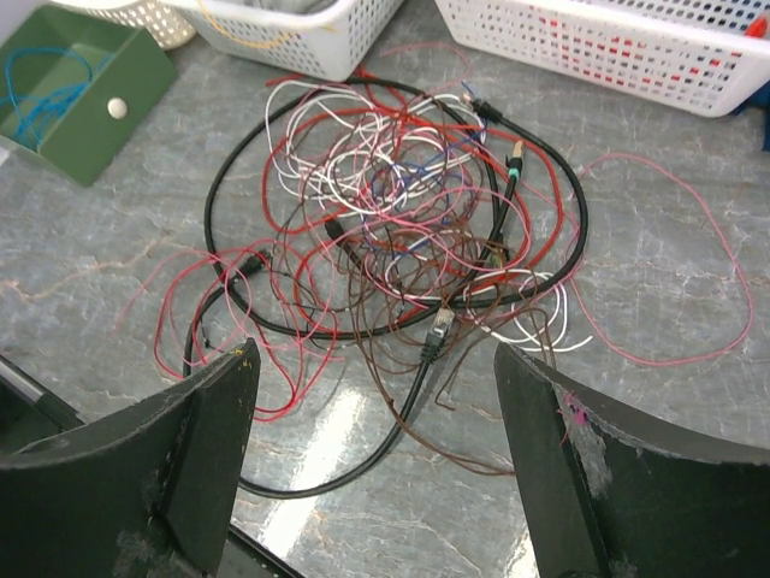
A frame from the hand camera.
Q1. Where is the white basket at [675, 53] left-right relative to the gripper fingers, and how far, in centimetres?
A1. 22.3 right

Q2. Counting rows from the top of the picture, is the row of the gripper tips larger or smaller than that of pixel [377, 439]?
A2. smaller

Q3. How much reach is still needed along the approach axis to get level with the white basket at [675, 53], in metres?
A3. 0.279

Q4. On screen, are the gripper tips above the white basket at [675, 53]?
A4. no

